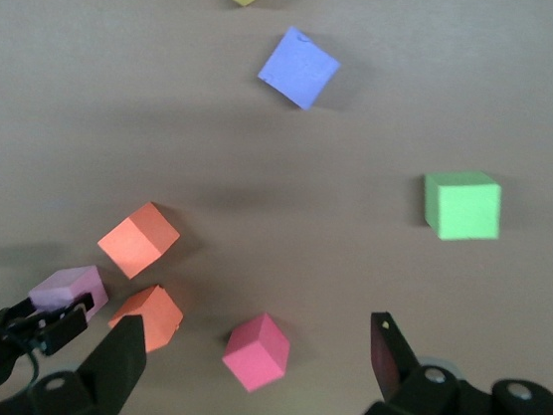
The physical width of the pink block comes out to 0.086 m.
